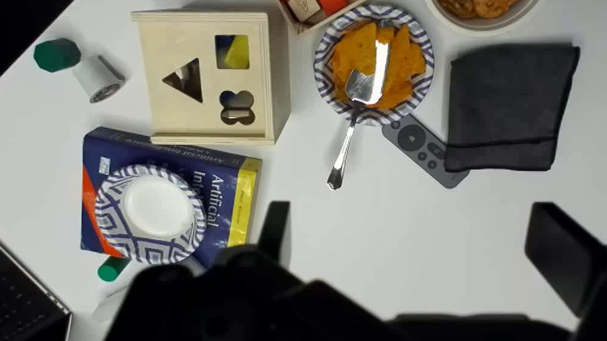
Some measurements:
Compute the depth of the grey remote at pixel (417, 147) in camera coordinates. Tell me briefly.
Depth: 60.9 centimeters.
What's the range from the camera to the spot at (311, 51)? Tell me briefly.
Depth: 58.2 centimeters.
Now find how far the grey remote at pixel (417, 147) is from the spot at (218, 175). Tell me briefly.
Just about 27.8 centimeters.
